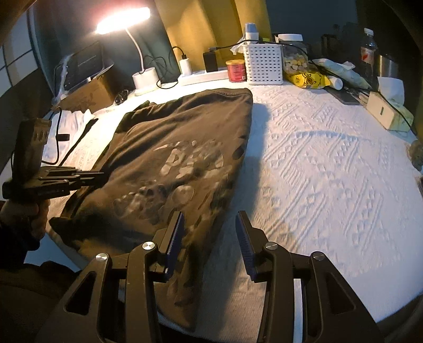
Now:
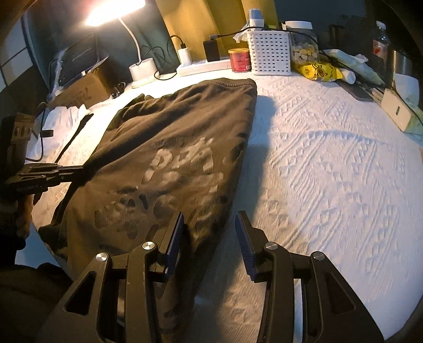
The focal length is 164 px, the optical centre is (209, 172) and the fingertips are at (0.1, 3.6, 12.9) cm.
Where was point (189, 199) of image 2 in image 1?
[204, 186]
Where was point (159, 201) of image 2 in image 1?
[177, 190]
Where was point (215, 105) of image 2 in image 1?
[218, 111]
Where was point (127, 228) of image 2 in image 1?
[148, 214]
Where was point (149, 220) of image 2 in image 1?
[168, 206]
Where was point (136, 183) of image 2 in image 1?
[154, 177]
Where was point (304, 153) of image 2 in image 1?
[292, 149]
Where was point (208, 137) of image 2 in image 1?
[217, 140]
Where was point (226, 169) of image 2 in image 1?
[234, 162]
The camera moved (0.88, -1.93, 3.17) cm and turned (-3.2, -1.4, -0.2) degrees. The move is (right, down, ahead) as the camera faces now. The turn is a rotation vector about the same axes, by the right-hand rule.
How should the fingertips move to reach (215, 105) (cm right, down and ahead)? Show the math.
Match in image 1: (218, 111)
Lens distortion: small
Without the rotation = (218, 111) rotated by (3.2, 1.4, 0.2) degrees = (223, 100)
Parallax in x = 223 - 215 = 8 px, too small to triangulate
Depth by eye ≈ 22.2 cm
Right of the camera ≈ 0.9 cm
Down from the camera ≈ -9.7 cm
Offset = (right, down, depth) - fingertips = (0.9, -9.7, 22.2) - (0.1, 3.6, 12.9) = (0.8, -13.3, 9.3) cm
Between the fingers? no
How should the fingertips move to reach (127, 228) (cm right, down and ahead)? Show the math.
Match in image 1: (148, 214)
Lens distortion: too large to triangulate
Depth by eye ≈ 13.4 cm
Right of the camera ≈ -7.7 cm
Down from the camera ≈ 5.2 cm
Offset = (right, down, depth) - fingertips = (-7.7, 5.2, 13.4) - (0.1, 3.6, 12.9) = (-7.8, 1.6, 0.5) cm
Between the fingers? no
